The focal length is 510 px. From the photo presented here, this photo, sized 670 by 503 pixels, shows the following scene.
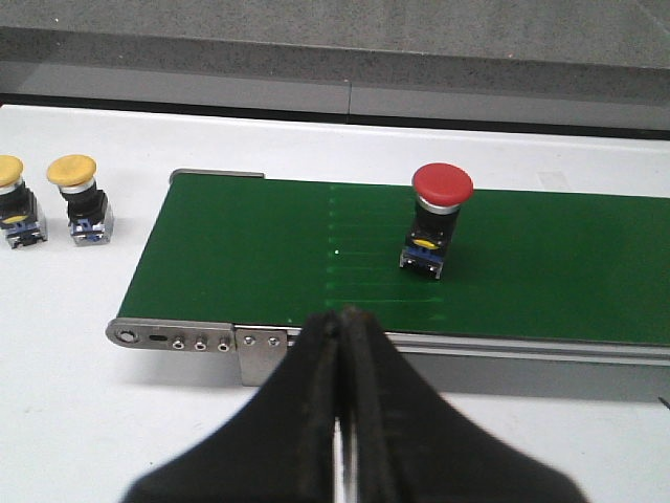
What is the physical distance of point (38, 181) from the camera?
1.709 feet

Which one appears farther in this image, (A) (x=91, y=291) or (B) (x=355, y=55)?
(B) (x=355, y=55)

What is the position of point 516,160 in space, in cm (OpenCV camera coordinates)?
(20.5, -7.7, 58.6)

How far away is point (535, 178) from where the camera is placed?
0.564 metres

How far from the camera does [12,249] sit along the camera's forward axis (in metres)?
0.454

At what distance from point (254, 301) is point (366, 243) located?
0.316 feet

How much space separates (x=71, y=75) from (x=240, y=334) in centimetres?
43.7

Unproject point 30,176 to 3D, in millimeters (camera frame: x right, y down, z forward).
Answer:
(-310, -53, 527)

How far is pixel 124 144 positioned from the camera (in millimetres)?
573

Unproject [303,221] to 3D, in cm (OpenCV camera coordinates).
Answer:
(-2.6, -0.5, 39.9)

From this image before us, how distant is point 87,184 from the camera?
1.397ft

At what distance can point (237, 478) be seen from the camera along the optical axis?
6.1 centimetres

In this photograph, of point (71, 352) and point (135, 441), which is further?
point (71, 352)

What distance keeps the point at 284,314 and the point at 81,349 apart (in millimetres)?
169

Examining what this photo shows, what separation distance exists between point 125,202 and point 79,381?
19.3 cm

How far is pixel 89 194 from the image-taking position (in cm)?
43.3

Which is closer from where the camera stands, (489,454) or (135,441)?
(489,454)

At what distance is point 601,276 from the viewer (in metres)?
0.373

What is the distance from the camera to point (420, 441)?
6.8cm

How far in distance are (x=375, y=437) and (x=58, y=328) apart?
0.396 meters

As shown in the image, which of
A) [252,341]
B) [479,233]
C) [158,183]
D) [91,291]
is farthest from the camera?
[158,183]

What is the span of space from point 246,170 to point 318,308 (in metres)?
0.254

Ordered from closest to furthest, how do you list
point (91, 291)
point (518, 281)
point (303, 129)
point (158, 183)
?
1. point (518, 281)
2. point (91, 291)
3. point (158, 183)
4. point (303, 129)
